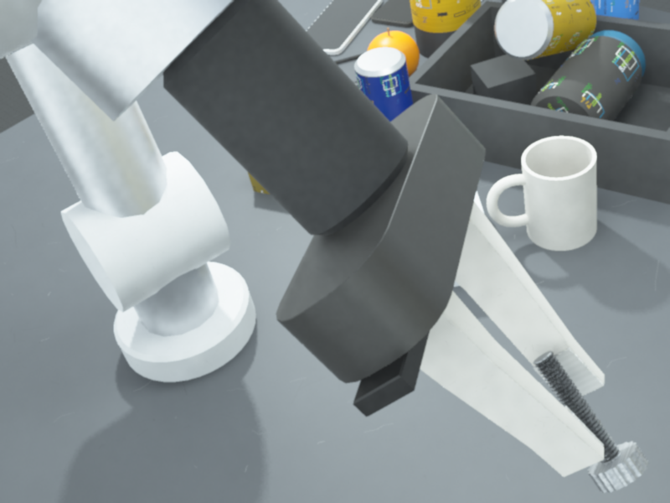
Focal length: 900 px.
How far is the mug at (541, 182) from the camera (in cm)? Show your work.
Physical span: about 10.1 cm
Opposite edges: (541, 140), (541, 246)
Span in the image = 246 - 140 = 106 px
Distance from the camera = focal length * physical span / span in the image = 900 * 10.1 / 106 = 85.8 cm
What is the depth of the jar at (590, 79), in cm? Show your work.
Physical span: about 7.7 cm
Opposite edges: (567, 59), (623, 107)
Span in the image = sqrt((623 - 567)^2 + (107 - 59)^2) = 74 px
Distance from the camera = focal length * physical span / span in the image = 900 * 7.7 / 74 = 93.6 cm
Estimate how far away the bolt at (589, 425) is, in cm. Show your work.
Physical span: about 5.0 cm
Opposite edges: (542, 354), (628, 483)
Span in the image = sqrt((628 - 542)^2 + (483 - 354)^2) = 155 px
Distance from the camera = focal length * physical span / span in the image = 900 * 5.0 / 155 = 29.0 cm
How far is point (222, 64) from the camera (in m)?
0.244
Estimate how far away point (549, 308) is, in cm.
31.3
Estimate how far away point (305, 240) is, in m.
0.943
